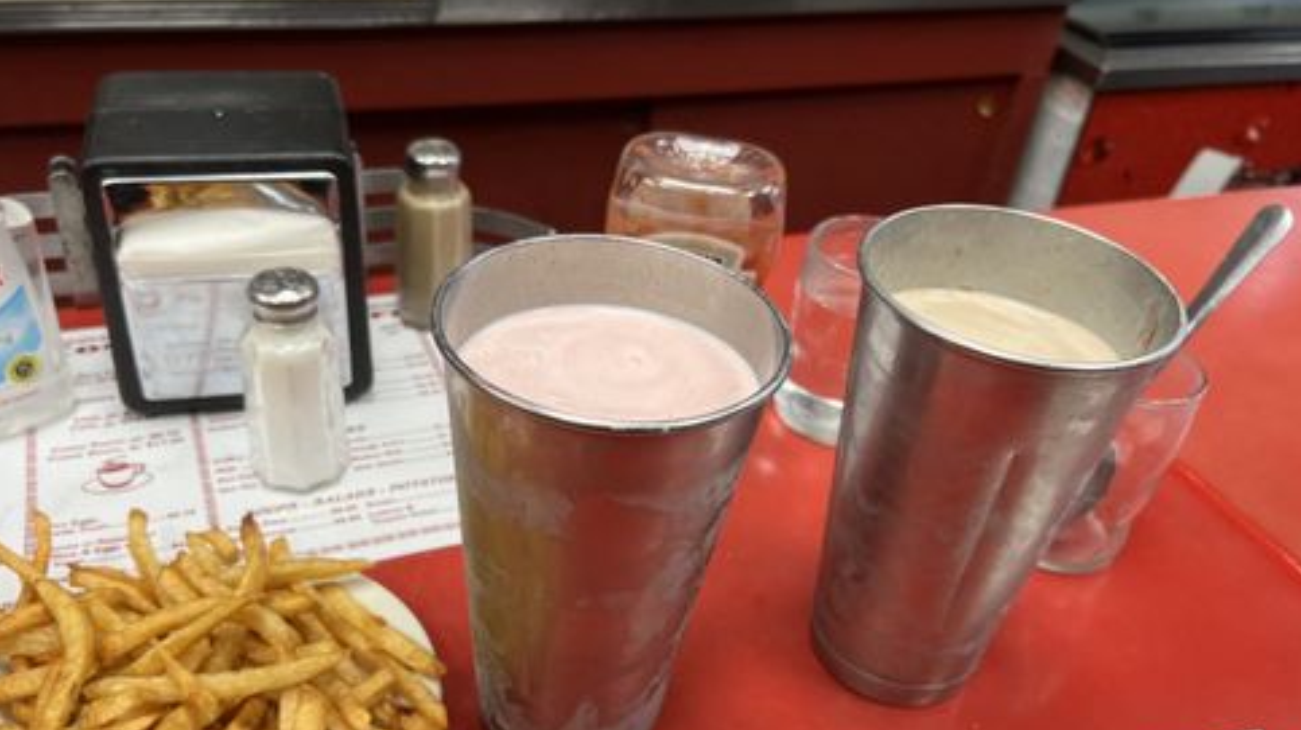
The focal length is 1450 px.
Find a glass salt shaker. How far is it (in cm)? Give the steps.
Location: (292, 383)
Edge pixels: (278, 270), (303, 488)
Span in pixels = √((303 − 278)² + (488 − 270)²) = 219 px
Actual span ≈ 9.5 cm
Depth = focal length × actual span / span in pixels = 1450 × 9.5 / 219 = 62.9 cm
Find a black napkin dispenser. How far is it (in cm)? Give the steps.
Location: (216, 224)
Edge pixels: (195, 410), (235, 74)
Span in pixels = √((235 − 195)² + (410 − 74)²) = 338 px
Actual span ≈ 15.0 cm
Depth = focal length × actual span / span in pixels = 1450 × 15.0 / 338 = 64.3 cm
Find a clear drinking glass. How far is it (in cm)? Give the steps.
Location: (822, 327)
Edge pixels: (806, 437), (841, 216)
Span in pixels = √((841 − 806)² + (437 − 216)²) = 224 px
Actual span ≈ 10.8 cm
Depth = focal length × actual span / span in pixels = 1450 × 10.8 / 224 = 69.9 cm
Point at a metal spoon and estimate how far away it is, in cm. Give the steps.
Location: (1197, 316)
Edge pixels: (1068, 521), (1278, 206)
Span in pixels = √((1278 − 1068)² + (521 − 206)²) = 379 px
Actual span ≈ 14.6 cm
Depth = focal length × actual span / span in pixels = 1450 × 14.6 / 379 = 55.9 cm
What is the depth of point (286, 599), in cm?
52.1
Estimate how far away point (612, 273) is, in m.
0.503
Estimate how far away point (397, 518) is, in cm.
63.3
